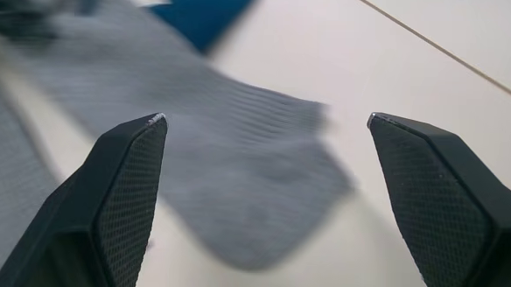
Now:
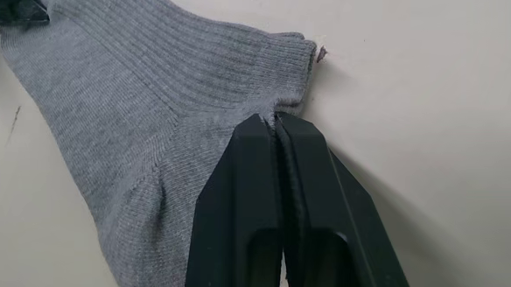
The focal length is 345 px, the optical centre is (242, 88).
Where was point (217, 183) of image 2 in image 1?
on the gripper
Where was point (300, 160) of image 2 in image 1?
on the gripper
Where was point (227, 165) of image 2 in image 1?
on the gripper
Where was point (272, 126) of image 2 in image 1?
on the gripper
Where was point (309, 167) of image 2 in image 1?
on the gripper
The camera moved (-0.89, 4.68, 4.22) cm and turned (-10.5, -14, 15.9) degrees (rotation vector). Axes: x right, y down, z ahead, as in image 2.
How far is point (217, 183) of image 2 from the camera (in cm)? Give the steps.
In image 1: it moves with the camera, so can't triangulate
Depth ~ 7.0 cm
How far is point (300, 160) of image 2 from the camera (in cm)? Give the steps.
In image 1: it moves with the camera, so can't triangulate
Depth ~ 7.0 cm
